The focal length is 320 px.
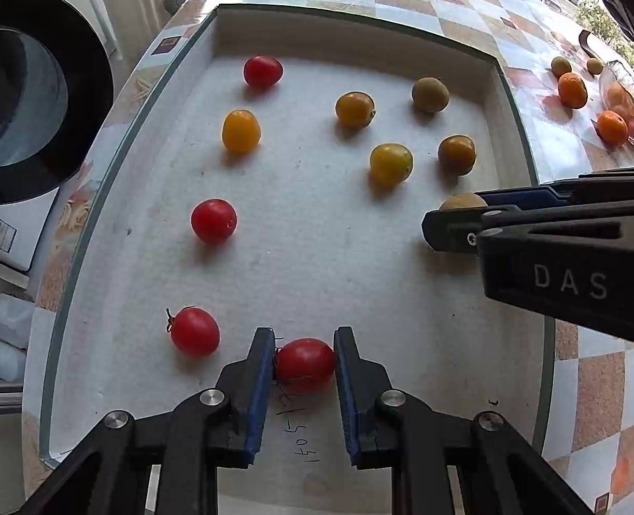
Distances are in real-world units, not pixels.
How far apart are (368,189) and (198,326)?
0.105 meters

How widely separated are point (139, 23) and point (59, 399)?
111.9 cm

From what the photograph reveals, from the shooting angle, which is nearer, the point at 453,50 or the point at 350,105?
the point at 350,105

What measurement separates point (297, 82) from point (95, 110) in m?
0.441

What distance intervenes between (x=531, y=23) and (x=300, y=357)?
1.691ft

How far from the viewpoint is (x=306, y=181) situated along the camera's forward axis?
0.159 metres

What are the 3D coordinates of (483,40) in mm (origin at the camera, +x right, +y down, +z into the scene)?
(172, -221, 238)

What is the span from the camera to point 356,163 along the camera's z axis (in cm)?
16.5

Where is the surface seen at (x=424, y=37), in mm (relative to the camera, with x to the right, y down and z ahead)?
(77, -154, 177)

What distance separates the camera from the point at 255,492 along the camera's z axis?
4.34 inches

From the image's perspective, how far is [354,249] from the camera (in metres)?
0.149

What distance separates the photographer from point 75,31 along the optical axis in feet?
0.855

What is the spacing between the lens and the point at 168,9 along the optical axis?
2.154 feet

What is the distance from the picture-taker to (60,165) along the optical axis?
46.4 centimetres

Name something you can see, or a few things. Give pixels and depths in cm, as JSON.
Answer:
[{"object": "red tomato", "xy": [305, 363], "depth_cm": 11.2}]

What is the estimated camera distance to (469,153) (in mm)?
153

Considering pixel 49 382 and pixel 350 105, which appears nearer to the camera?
pixel 49 382

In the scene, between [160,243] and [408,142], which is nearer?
[160,243]
